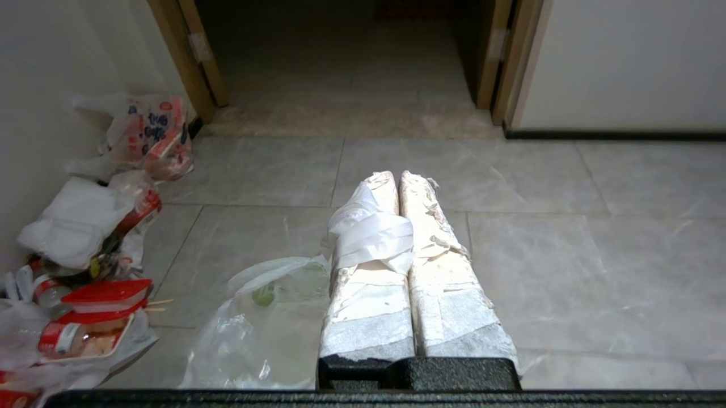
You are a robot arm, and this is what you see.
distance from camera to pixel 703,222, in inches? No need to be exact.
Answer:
~40 inches
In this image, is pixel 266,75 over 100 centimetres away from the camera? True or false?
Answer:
True
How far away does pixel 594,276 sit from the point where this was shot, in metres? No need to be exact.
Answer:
~0.90 metres
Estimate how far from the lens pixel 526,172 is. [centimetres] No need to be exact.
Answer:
~119 centimetres
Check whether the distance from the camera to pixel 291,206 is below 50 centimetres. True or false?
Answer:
False
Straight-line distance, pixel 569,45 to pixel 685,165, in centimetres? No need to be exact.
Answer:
~56 centimetres
